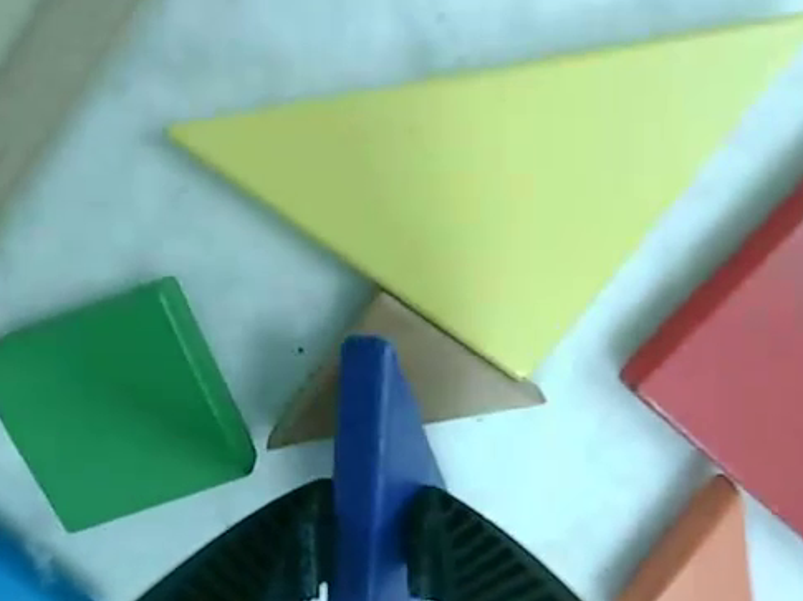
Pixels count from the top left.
- teleop here, will the green square located at (115, 406) fit between the pads at 3 inches open?
[a] Yes
[b] No
- a
- The yellow triangle located at (490, 192) — depth?
[a] 2.1 inches
[b] 4.4 inches
[c] 1.0 inches
- b
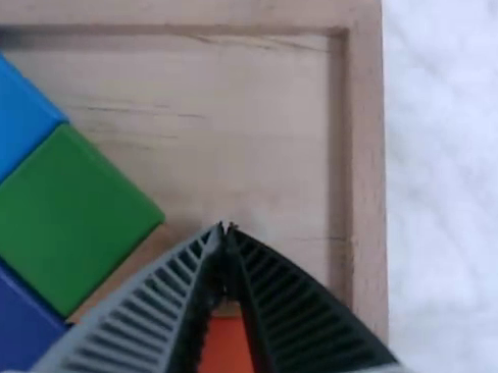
- The square wooden tray located at (234, 102) — depth?
[a] 4.7 inches
[b] 18.9 inches
[c] 2.3 inches
[d] 9.4 inches
- a
